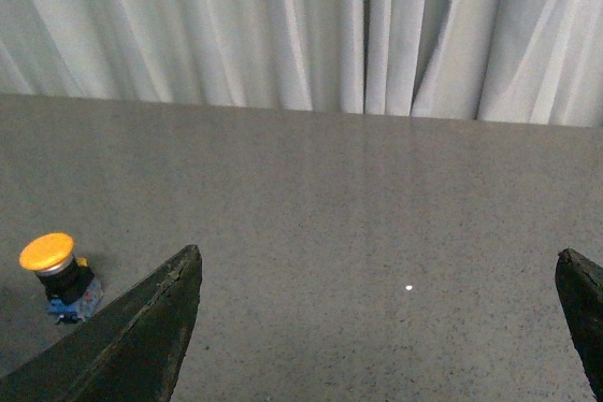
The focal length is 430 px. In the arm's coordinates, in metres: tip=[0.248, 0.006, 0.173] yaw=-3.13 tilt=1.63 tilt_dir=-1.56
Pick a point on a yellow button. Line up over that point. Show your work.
Yellow button: at (57, 272)
Where the gripper would land: below the picture
Gap right in the picture: about -0.232 m
Gap up in the picture: about 0.171 m
Picture right, in the arm's axes = (cos(yaw), sin(yaw)) = (cos(-3.13), sin(-3.13)) = (-1.000, -0.012)
Picture up, in the arm's axes = (-sin(yaw), cos(yaw)) = (0.012, -1.000)
Move = gap right * picture right + gap up * picture up = -0.232 * (-1.000, -0.012) + 0.171 * (0.012, -1.000) = (0.234, -0.168) m
New position = tip + move = (0.248, 0.006) + (0.234, -0.168) = (0.482, -0.162) m
Distance to move = sqrt(0.234^2 + (-0.168)^2) = 0.288 m
Already lined up (within 0.02 m)? 0.288 >= 0.02, so no
